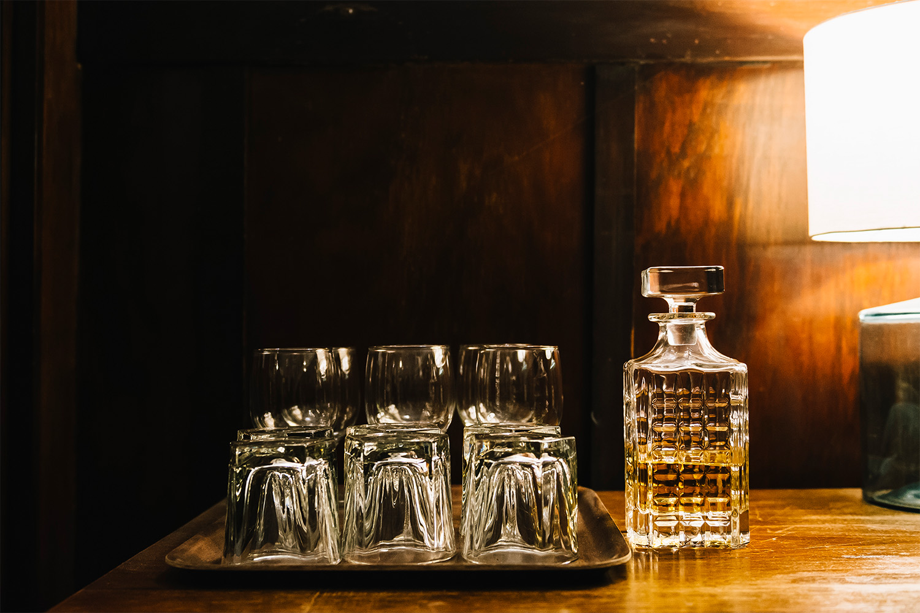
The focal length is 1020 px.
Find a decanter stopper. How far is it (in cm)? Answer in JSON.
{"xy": [682, 285], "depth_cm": 83.4}
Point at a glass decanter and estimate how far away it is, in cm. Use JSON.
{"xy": [686, 423], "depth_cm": 83.5}
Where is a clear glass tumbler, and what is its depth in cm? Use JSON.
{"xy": [397, 494], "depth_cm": 78.8}
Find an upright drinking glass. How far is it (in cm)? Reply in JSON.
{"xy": [294, 388], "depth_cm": 89.8}
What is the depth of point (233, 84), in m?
1.110
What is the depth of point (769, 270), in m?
1.113
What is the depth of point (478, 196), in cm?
111.1
